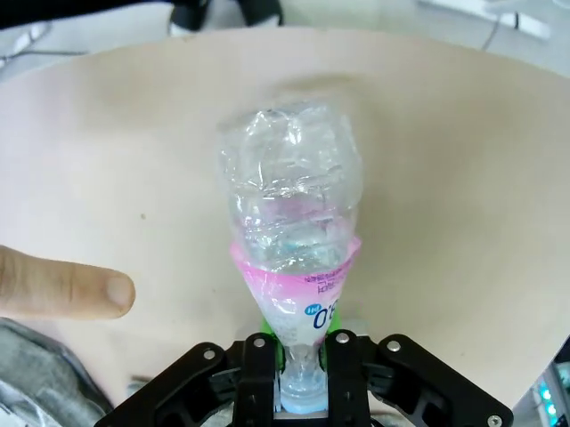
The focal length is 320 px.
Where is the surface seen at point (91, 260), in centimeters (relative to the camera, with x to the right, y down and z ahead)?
(-13.6, 2.7, 20.4)

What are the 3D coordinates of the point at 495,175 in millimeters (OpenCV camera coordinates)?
(99, -21, 128)

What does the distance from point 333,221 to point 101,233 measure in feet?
0.525

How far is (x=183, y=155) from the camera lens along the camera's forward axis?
0.500 ft

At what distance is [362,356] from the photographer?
0.322 feet

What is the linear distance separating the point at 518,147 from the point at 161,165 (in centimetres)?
17.4

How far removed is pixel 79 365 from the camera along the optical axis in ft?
0.975

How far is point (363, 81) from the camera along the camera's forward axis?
0.122 m

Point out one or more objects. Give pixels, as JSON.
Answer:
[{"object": "crumpled clear bottle", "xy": [289, 197]}]

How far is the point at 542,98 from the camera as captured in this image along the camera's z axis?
0.346ft

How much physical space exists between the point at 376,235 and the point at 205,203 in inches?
3.42

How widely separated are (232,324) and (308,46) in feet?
0.548

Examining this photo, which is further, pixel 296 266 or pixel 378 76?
pixel 378 76

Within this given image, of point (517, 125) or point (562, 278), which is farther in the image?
point (562, 278)

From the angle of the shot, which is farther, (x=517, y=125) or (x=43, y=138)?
(x=43, y=138)

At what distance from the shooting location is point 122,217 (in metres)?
0.179

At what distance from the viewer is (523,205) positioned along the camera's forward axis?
13.1 centimetres

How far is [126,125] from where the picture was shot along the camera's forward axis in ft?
0.492
